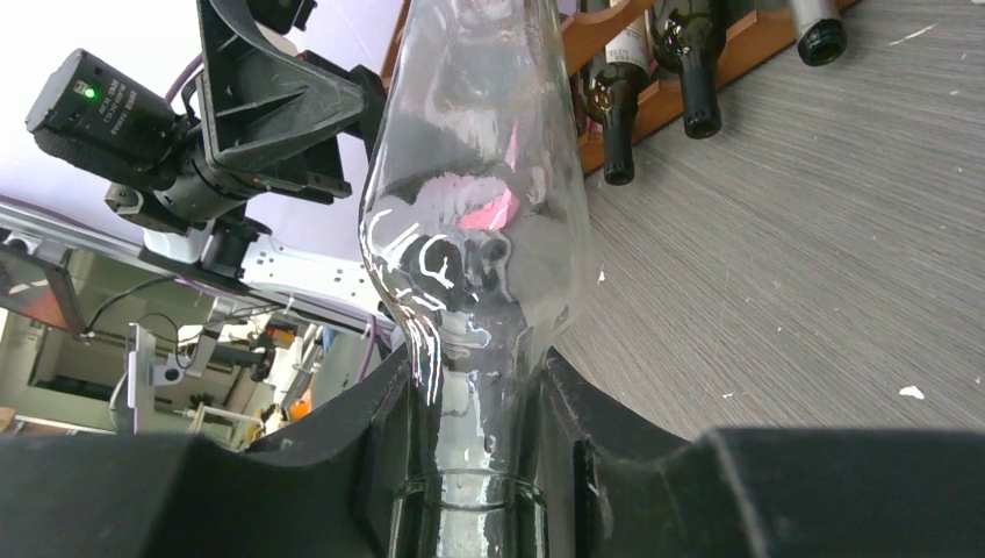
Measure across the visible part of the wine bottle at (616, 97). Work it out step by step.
Actual size ≈ 5.2 cm
Edges: (588, 93), (637, 101)
Size in the image = √((637 − 588)² + (101 − 93)²) = 50 px
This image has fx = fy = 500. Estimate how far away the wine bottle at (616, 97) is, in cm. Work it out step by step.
Distance from the camera = focal length × actual size / size in the image = 500 × 5.2 / 50 = 52.0 cm
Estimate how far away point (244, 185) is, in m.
0.314
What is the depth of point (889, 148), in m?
0.320
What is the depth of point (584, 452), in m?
0.070
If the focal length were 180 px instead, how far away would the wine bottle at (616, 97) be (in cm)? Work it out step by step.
Distance from the camera = focal length × actual size / size in the image = 180 × 5.2 / 50 = 18.7 cm
